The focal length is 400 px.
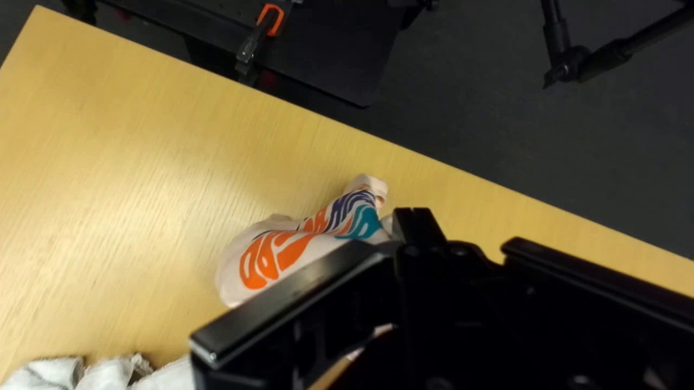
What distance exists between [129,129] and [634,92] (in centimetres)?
183.9

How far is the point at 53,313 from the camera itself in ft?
1.512

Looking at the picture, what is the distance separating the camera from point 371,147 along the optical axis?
0.573m

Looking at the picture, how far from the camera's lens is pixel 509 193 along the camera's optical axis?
60.3 cm

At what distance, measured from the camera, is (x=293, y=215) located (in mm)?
535

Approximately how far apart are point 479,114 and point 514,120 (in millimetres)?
140

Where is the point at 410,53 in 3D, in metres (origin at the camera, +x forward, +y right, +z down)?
(1.441, 0.228, -0.518)

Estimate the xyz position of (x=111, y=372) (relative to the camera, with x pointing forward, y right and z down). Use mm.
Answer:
(423, -251, 188)

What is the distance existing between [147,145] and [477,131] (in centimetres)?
119.5

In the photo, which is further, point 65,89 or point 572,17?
point 572,17

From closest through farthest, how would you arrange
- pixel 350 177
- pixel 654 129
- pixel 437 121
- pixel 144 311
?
pixel 144 311
pixel 350 177
pixel 437 121
pixel 654 129

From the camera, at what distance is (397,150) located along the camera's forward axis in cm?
58.0

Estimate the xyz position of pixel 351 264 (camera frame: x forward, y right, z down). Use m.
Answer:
(0.117, 0.001, 0.020)

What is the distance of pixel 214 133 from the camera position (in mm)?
530

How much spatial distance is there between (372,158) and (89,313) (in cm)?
40.4

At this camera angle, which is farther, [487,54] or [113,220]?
[487,54]

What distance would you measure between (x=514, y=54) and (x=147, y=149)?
1437 millimetres

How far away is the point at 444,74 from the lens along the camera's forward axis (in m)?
1.453

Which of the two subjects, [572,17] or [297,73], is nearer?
[297,73]

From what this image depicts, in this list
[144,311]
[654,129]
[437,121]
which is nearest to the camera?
[144,311]

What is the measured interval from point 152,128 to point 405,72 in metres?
1.081

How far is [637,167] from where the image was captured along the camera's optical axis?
155.8cm

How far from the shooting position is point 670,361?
8.8 cm
